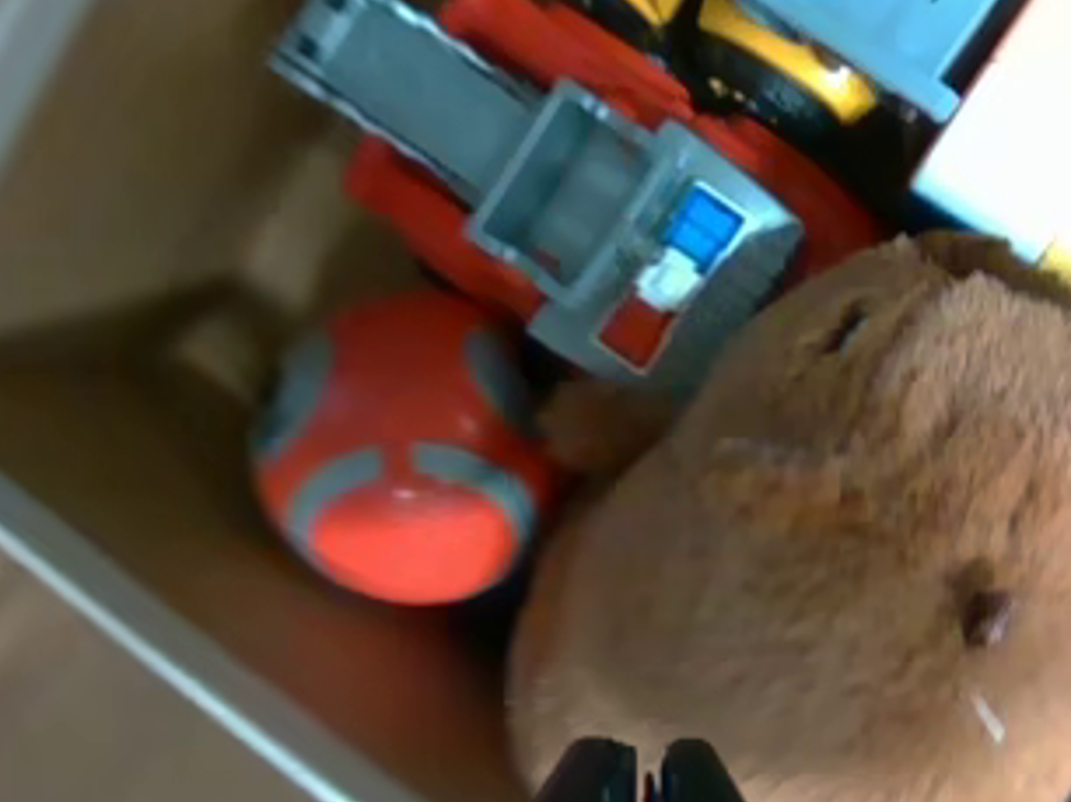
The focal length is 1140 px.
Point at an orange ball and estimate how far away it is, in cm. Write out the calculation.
Location: (400, 464)
Opposite edges: (349, 314), (449, 602)
Apparent size = √((449 - 349)² + (602 - 314)²) = 305 px
Real size ≈ 5.4 cm
Depth = focal length · real size / apparent size = 1140 · 5.4 / 305 = 20.2 cm
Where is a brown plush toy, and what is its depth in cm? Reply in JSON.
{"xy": [845, 586], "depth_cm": 13.4}
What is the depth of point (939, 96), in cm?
17.1
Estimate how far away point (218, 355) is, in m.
0.259
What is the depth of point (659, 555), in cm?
14.7
